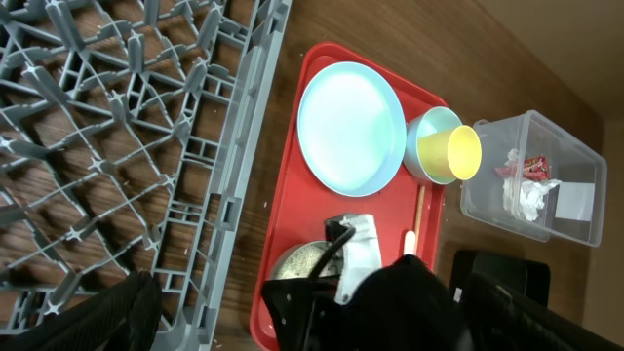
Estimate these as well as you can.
How far away does point x=130, y=215 sit from the point where this was shot? 323 mm.
Range to point x=18, y=329? 275 mm.
As seen in the photo, which lies farther from the camera: point x=497, y=221 or point x=102, y=42? Point x=497, y=221.
